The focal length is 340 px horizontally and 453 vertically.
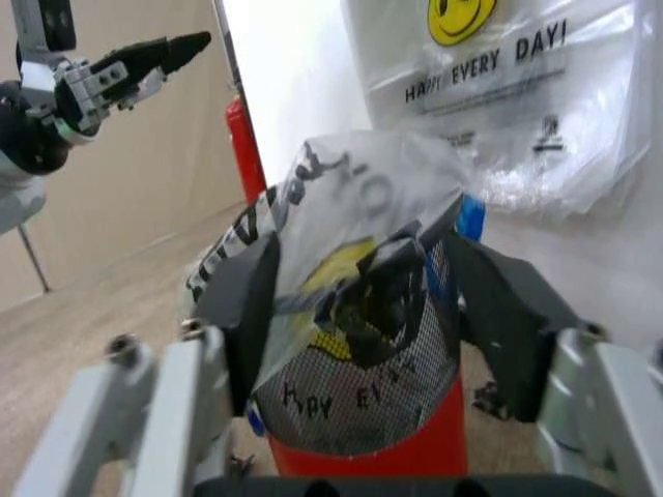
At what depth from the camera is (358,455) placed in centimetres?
24.5

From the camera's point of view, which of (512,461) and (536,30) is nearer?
(536,30)

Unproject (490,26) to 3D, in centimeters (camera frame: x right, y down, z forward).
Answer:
(16.7, -17.3, 34.4)

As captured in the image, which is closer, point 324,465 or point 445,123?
point 324,465

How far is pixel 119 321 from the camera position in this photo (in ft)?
3.620

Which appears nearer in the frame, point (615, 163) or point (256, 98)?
point (615, 163)

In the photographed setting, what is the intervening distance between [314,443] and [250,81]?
2.683ft

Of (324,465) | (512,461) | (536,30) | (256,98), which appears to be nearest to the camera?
(324,465)

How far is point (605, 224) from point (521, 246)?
9.7 cm

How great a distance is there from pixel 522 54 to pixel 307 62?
476 mm

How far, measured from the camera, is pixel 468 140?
1.367ft

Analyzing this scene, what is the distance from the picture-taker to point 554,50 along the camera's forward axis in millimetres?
299

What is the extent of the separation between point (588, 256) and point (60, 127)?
0.564 metres

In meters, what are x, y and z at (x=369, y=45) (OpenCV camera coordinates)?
(0.055, -0.205, 0.445)

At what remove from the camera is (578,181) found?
0.285 metres

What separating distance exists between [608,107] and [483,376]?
0.326 m

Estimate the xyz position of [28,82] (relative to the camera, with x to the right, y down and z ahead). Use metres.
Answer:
(-0.275, -0.116, 0.307)

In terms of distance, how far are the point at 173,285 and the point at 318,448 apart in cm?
117.5

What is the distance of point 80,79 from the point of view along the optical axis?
0.306 meters

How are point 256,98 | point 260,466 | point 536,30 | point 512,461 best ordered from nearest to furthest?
point 536,30 → point 512,461 → point 260,466 → point 256,98

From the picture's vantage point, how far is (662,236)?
1.053 ft

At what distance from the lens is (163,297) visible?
46.27 inches

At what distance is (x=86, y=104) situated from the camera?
0.312 metres
